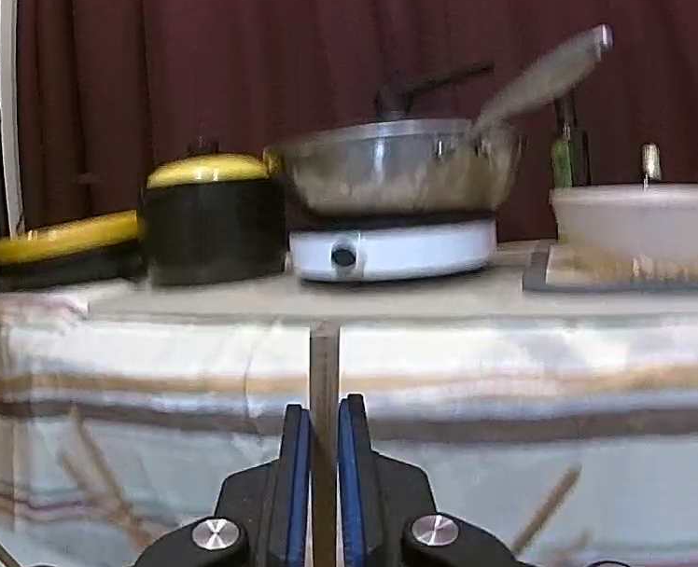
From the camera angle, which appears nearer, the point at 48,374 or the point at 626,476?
the point at 626,476

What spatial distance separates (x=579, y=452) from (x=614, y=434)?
0.032 metres

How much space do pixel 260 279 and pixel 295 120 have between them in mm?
425

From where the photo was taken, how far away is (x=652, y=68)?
31.75 inches

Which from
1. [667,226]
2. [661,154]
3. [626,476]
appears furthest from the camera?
[661,154]

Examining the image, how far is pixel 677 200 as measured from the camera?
0.421 m

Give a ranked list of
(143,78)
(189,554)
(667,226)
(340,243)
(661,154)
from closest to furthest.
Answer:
(189,554) < (667,226) < (340,243) < (661,154) < (143,78)

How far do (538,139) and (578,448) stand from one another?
2.025 feet

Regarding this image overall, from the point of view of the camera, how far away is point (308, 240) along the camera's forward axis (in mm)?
631

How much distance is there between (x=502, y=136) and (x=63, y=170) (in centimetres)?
100.7

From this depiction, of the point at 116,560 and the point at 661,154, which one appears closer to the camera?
the point at 116,560

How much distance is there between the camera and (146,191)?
74.5 centimetres

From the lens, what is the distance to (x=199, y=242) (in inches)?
29.01

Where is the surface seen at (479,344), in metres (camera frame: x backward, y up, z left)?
(-0.482, -0.053, -0.112)

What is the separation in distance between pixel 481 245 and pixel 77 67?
999 millimetres

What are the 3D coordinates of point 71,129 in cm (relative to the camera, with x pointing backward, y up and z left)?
(-115.1, 35.1, 62.7)

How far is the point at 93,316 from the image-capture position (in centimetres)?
68.4

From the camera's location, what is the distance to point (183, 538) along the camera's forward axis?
0.074 meters

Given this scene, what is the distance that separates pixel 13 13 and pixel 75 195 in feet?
1.598

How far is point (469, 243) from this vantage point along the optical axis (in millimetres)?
614

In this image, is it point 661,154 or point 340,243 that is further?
point 661,154

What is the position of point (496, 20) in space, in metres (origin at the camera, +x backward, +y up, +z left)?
(-0.871, 0.444, -0.254)

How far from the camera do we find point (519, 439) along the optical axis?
430 mm
